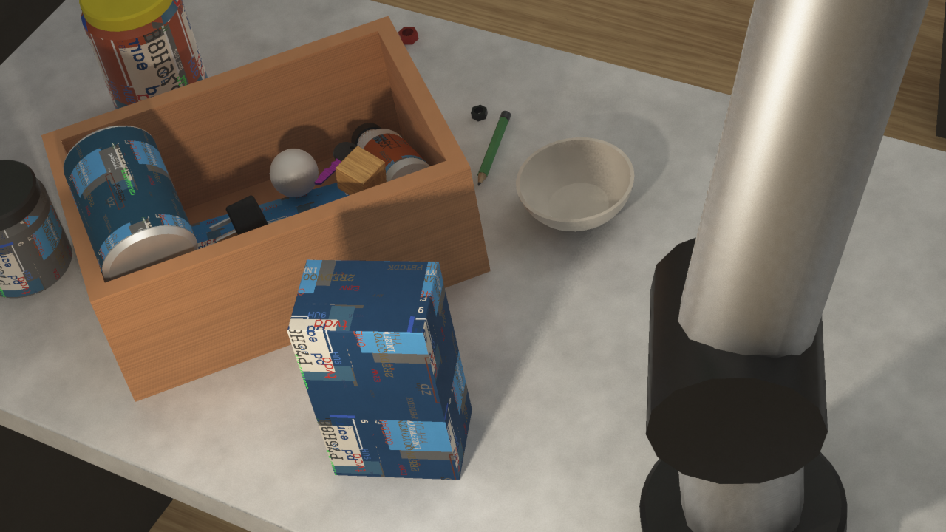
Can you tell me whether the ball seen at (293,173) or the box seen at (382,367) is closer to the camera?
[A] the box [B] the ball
A
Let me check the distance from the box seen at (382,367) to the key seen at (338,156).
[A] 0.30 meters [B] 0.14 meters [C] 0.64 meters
A
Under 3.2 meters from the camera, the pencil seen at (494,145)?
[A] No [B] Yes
B
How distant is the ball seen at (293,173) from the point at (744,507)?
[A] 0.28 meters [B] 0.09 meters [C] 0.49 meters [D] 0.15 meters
C
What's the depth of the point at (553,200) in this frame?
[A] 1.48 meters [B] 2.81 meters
A
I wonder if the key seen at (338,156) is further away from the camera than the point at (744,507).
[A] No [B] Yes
B
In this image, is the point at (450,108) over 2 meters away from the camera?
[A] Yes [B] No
B
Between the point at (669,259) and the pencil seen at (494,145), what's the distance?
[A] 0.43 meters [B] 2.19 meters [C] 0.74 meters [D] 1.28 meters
A
